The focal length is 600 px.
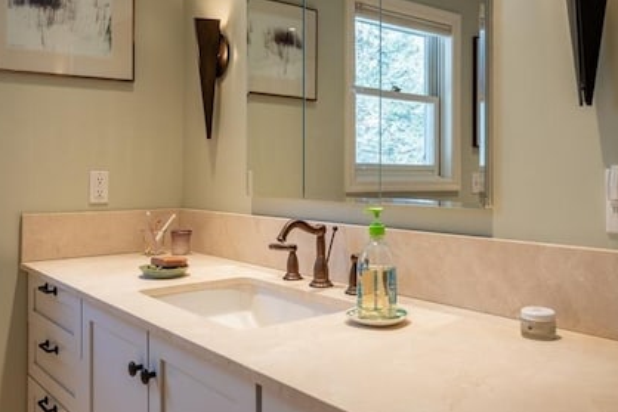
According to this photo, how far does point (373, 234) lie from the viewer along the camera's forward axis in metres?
1.27

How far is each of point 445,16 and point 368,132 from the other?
14.6 inches

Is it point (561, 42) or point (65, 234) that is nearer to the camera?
point (561, 42)

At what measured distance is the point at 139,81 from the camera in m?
2.25

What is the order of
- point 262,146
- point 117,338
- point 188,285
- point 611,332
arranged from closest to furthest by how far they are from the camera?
point 611,332 → point 117,338 → point 188,285 → point 262,146

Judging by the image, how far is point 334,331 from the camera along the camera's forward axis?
3.87 feet

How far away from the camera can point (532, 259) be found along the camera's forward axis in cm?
123

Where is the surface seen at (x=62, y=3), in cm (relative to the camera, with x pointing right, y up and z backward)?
(-86, 71, -204)

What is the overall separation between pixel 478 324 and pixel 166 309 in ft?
2.22

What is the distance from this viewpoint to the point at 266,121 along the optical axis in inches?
78.1

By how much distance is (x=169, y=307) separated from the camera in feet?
4.52

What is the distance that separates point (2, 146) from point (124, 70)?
20.1 inches

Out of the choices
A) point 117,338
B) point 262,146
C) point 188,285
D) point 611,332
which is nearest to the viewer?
point 611,332

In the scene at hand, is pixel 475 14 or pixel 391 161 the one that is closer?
pixel 475 14

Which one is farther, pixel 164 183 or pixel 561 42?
pixel 164 183

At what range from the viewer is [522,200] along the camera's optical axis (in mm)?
1275

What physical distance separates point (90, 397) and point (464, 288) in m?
0.99

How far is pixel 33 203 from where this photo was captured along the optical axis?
203cm

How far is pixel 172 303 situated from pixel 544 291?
963mm

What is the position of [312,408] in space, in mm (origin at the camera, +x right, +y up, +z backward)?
(5, -279, -850)

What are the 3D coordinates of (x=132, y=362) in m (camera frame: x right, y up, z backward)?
(-0.40, -0.35, -1.36)

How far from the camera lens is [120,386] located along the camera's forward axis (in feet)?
4.71

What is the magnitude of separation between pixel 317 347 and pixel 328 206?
0.73 metres
